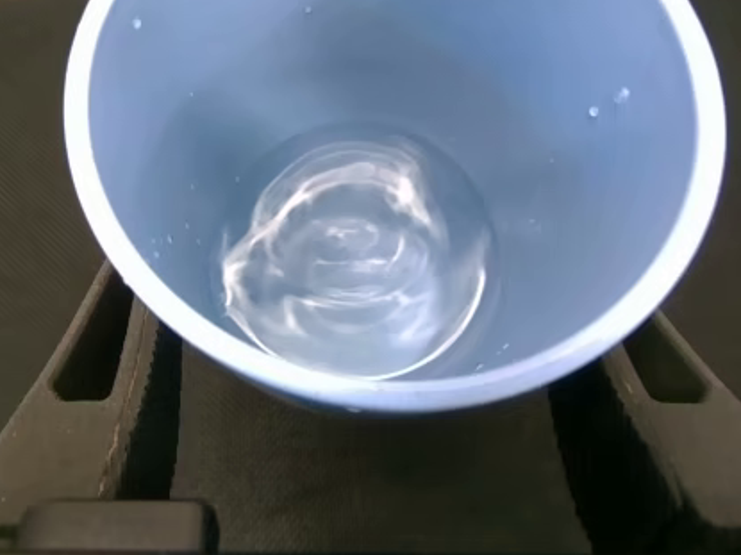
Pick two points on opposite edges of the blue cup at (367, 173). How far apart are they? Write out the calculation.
Real size ≈ 8.2 cm
Endpoints: (74, 173), (720, 173)
Size in the image = 720 − 74 = 646 px
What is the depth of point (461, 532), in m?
0.169
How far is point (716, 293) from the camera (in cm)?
19.0
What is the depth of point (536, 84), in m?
0.109
